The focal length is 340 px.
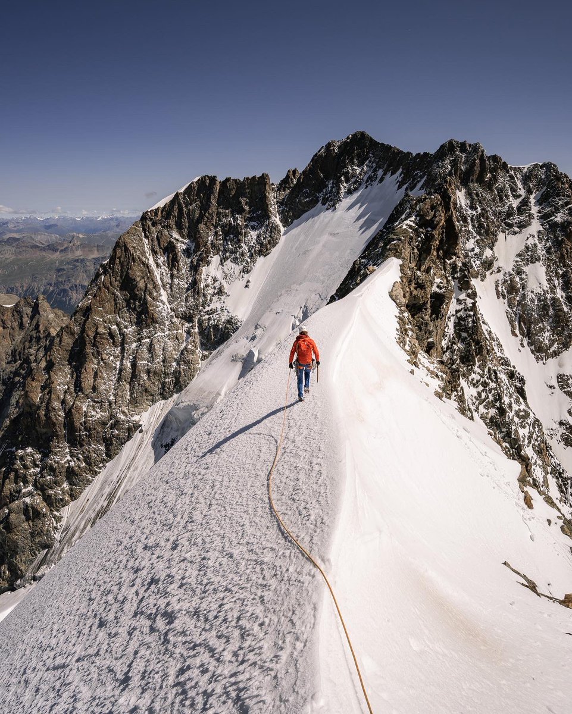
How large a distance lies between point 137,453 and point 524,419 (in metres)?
58.1

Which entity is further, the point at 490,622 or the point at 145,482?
the point at 145,482

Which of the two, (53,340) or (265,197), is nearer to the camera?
(53,340)

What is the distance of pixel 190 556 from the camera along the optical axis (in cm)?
596

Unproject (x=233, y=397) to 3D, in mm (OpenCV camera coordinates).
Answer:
(-1827, 1407, 11766)

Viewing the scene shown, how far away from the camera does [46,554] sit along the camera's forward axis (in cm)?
5300

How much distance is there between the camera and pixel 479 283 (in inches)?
2426

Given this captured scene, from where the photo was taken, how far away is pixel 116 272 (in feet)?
227

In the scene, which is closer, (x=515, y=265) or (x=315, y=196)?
(x=515, y=265)

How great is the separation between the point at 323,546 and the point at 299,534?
1.66 feet

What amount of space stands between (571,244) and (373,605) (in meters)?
81.8

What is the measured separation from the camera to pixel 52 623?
6.64 metres

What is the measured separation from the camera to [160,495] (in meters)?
8.23

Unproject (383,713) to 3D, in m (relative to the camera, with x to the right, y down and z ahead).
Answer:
(1.00, 3.67, 3.51)

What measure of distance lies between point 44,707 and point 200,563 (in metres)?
2.80

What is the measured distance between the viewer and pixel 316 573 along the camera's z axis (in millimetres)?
4809

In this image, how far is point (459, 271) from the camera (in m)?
37.6

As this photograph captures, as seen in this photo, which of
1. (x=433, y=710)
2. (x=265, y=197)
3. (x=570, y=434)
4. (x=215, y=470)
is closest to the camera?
(x=433, y=710)

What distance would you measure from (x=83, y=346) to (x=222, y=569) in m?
70.2

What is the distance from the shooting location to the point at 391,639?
14.4 ft

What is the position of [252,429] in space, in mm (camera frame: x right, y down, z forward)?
(-880, 1926, 9008)

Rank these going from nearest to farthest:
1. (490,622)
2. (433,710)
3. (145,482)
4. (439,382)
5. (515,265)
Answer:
1. (433,710)
2. (490,622)
3. (145,482)
4. (439,382)
5. (515,265)

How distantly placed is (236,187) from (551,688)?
8837 cm
